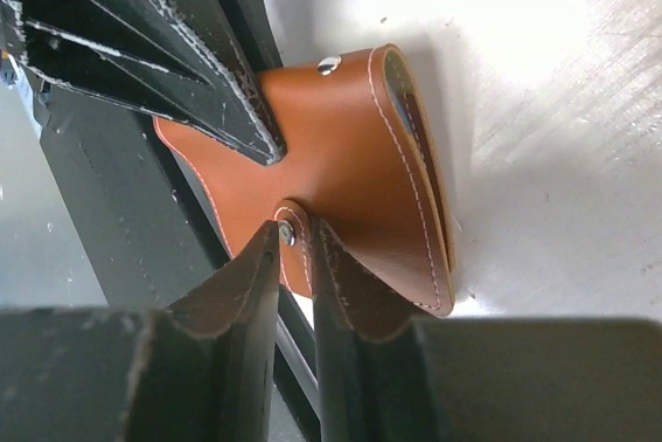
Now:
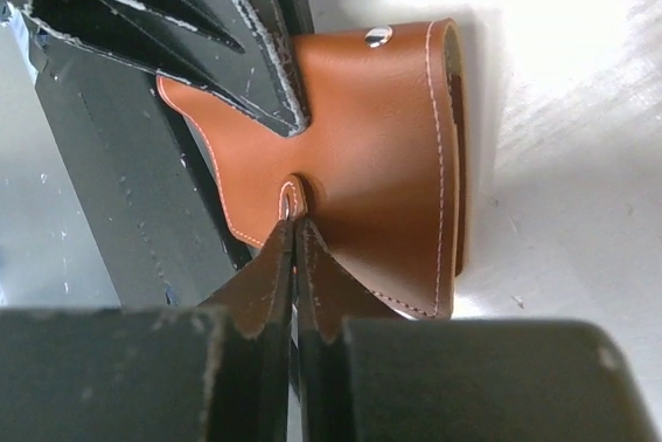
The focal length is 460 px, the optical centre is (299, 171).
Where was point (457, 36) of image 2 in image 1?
[401, 59]
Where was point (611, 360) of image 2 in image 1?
on the gripper
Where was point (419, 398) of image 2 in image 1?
on the gripper
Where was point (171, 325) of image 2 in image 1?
on the gripper
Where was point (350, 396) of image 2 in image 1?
on the gripper
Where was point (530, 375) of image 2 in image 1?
on the gripper
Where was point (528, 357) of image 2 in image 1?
on the gripper
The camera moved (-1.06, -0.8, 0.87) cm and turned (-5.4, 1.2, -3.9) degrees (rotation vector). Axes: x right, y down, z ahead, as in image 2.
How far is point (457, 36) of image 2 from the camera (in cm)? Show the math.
Match in image 1: (401, 59)
Lens distortion: small
Corrected for the turn = (401, 59) rotated by (5.4, -1.2, 3.9) degrees = (403, 20)
Parallax in x = 403 − 457 = -54 px
Pixels from centre = 403 − 299 = 104 px
Depth = (focal length × move right − pixels from centre × move ahead) / parallax = (460 × (-1.06) − 104 × 0.87) / (-54) = (-487.6 − 90.48) / (-54) = -578.08 / (-54) = 10.7 cm
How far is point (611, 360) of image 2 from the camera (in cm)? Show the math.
Match in image 1: it moves with the camera, so can't triangulate
Depth by eye ≈ 3.3 cm
